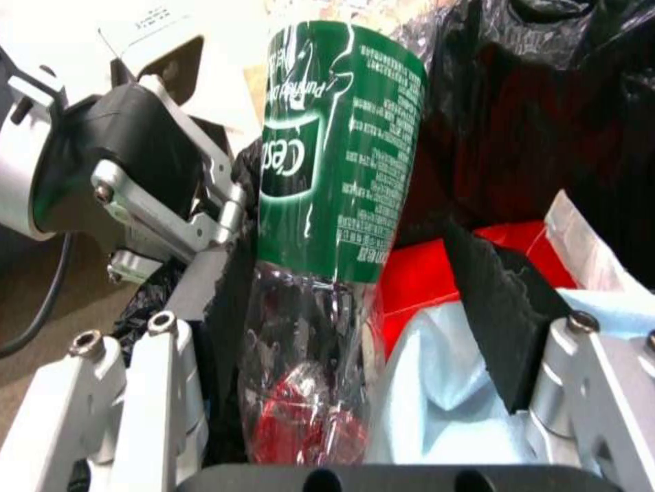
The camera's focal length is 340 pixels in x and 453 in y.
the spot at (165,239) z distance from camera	126 mm
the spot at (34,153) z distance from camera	112 mm
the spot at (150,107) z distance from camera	117 mm
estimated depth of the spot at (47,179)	117 mm
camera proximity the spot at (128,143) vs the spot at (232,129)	The spot at (128,143)
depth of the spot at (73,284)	683 mm
